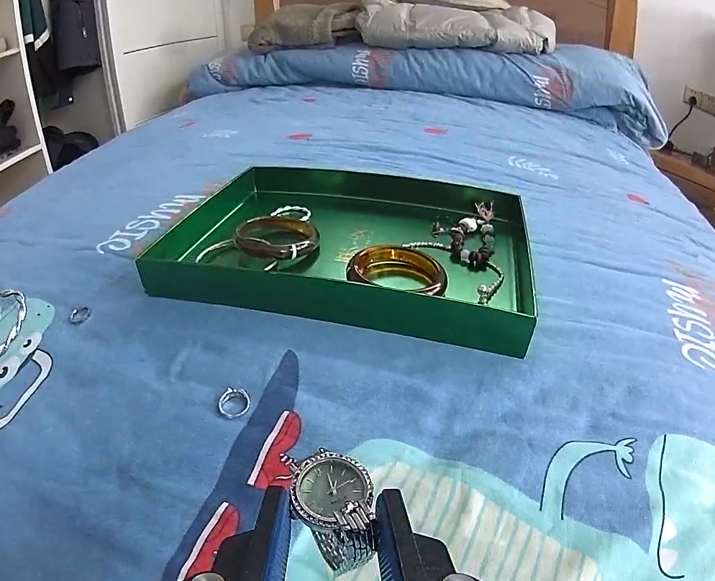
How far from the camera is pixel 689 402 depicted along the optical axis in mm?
240

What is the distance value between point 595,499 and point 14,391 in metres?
0.403

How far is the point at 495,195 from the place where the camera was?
44.4 cm

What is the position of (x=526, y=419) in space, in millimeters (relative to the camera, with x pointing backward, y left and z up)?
(-236, -99, -71)

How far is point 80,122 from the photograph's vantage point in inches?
58.15

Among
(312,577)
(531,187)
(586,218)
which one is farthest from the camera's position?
(531,187)

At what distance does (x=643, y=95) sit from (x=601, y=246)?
1077 mm

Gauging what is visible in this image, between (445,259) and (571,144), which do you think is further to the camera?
(571,144)

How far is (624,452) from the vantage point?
0.694 feet

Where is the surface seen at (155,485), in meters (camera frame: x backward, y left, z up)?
(-0.202, 0.109, -0.100)

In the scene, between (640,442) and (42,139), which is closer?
(640,442)

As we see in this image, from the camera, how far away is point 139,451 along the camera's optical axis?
0.220 m

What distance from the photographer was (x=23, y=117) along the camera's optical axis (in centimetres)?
112.3

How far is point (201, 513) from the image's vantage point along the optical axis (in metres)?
0.190

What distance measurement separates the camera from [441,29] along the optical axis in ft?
3.815

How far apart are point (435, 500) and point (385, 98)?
1119mm

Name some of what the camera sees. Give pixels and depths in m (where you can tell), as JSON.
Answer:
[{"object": "bangle", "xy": [10, 331]}, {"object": "green tray", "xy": [337, 310], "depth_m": 0.299}, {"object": "silver wristwatch", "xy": [331, 490], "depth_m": 0.108}]

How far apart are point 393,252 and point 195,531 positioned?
25.5cm
